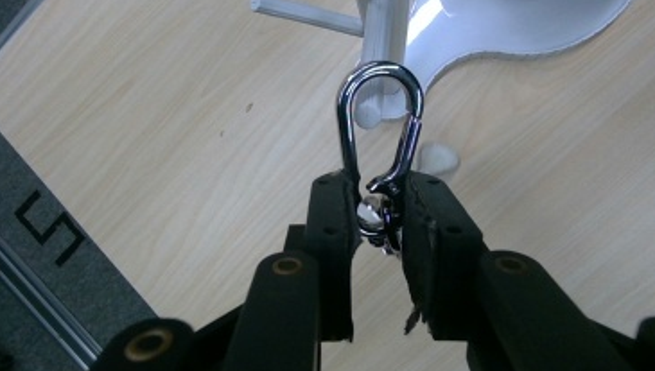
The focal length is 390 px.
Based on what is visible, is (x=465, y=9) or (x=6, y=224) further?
(x=6, y=224)

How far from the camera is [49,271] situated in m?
1.048

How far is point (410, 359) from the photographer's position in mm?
320

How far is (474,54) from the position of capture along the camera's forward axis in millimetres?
287

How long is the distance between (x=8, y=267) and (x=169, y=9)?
108.6cm

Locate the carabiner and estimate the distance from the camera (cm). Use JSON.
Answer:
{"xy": [379, 144], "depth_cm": 31.3}

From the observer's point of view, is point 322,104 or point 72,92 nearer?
point 322,104

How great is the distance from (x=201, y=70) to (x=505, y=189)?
269 mm

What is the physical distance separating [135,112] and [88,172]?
0.234 ft

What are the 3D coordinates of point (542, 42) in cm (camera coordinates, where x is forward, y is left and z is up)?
(27.5, -15.8, 10.5)

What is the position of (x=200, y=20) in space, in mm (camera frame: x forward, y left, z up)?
(334, 109, 141)

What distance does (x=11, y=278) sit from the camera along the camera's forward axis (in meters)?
1.072

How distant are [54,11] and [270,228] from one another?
0.277m

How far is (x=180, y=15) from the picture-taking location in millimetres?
336

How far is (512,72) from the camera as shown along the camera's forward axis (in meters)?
0.293

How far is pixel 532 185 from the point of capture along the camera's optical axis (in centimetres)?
29.6

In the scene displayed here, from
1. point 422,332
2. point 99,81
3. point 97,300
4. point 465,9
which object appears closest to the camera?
point 465,9

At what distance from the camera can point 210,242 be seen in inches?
13.49
